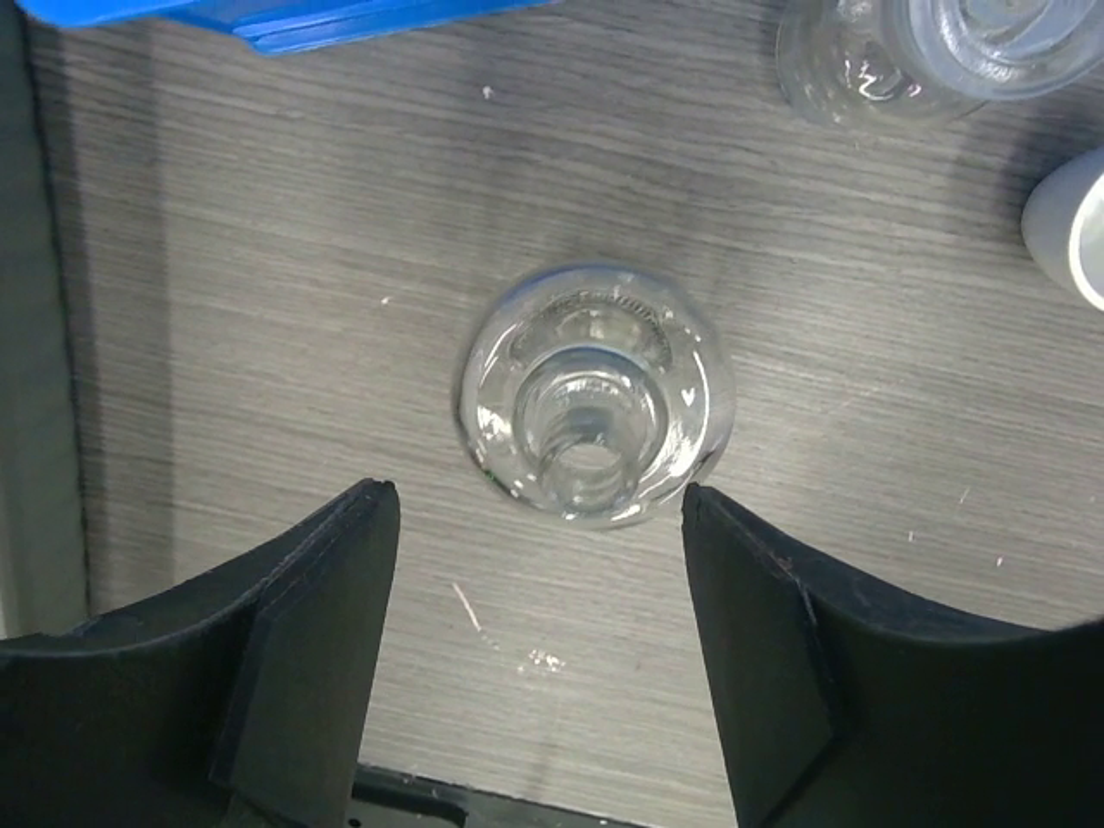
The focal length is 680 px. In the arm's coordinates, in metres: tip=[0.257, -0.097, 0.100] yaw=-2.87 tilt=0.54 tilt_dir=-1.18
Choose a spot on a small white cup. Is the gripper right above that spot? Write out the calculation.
Small white cup: pixel (1063, 214)
Where the gripper would land: (545, 459)
Error right in the picture ≈ 0.131 m
Error up in the picture ≈ 0.060 m
Picture right, in the arm's axes = (cos(yaw), sin(yaw)) = (cos(-2.87), sin(-2.87)) = (-0.963, -0.268)
Picture up, in the arm's axes = (-sin(yaw), cos(yaw)) = (0.268, -0.963)
Move = error right × picture right + error up × picture up = 0.131 × (-0.963, -0.268) + 0.060 × (0.268, -0.963) = (-0.110, -0.093) m
New position = tip + move = (0.257, -0.097) + (-0.110, -0.093) = (0.147, -0.190) m
Length of the move = √((-0.110)² + (-0.093)²) = 0.144 m
Lined up (within 0.02 m)? 0.144 ≥ 0.02, so no
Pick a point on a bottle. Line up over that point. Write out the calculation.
Bottle: pixel (595, 397)
Where the gripper would land: (545, 459)
Error right in the picture ≈ 0.012 m
Error up in the picture ≈ 0.017 m
Picture right, in the arm's axes = (cos(yaw), sin(yaw)) = (cos(-2.87), sin(-2.87)) = (-0.963, -0.268)
Picture up, in the arm's axes = (-sin(yaw), cos(yaw)) = (0.268, -0.963)
Move = error right × picture right + error up × picture up = 0.012 × (-0.963, -0.268) + 0.017 × (0.268, -0.963) = (-0.007, -0.020) m
New position = tip + move = (0.257, -0.097) + (-0.007, -0.020) = (0.250, -0.117) m
Length of the move = √((-0.007)² + (-0.020)²) = 0.021 m
Lined up already (within 0.02 m)? 0.021 ≥ 0.02, so no
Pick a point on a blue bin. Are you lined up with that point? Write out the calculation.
Blue bin: pixel (278, 26)
Where the gripper would land: (545, 459)
Error right in the picture ≈ -0.073 m
Error up in the picture ≈ 0.106 m
Picture right, in the arm's axes = (cos(yaw), sin(yaw)) = (cos(-2.87), sin(-2.87)) = (-0.963, -0.268)
Picture up, in the arm's axes = (-sin(yaw), cos(yaw)) = (0.268, -0.963)
Move = error right × picture right + error up × picture up = -0.073 × (-0.963, -0.268) + 0.106 × (0.268, -0.963) = (0.099, -0.083) m
New position = tip + move = (0.257, -0.097) + (0.099, -0.083) = (0.356, -0.180) m
Length of the move = √(0.099² + (-0.083)²) = 0.129 m
Lined up (within 0.02 m)? 0.129 ≥ 0.02, so no
